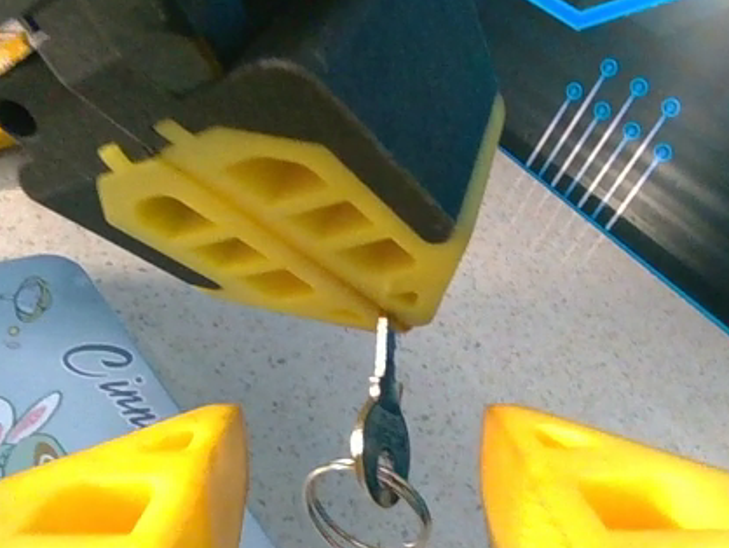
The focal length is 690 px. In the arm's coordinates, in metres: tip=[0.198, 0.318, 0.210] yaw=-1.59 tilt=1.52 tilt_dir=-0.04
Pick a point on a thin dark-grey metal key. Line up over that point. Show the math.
Thin dark-grey metal key: at (386, 411)
Spot straight below the gripper: below the picture
Offset right in the picture ~ 0.008 m
Offset up in the picture ~ 0.014 m
Picture right, in the arm's axes = (cos(yaw), sin(yaw)) = (cos(-1.59), sin(-1.59)) = (-0.019, -1.000)
Picture up, in the arm's axes = (-sin(yaw), cos(yaw)) = (1.000, -0.019)
Move = offset right * picture right + offset up * picture up = 0.008 * (-0.019, -1.000) + 0.014 * (1.000, -0.019) = (0.014, -0.008) m
New position = tip + move = (0.198, 0.318) + (0.014, -0.008) = (0.212, 0.310) m
Distance to move = sqrt(0.014**2 + (-0.008)**2) = 0.016 m
Lined up to begin with (within 0.02 m)? 0.016 < 0.02, so yes
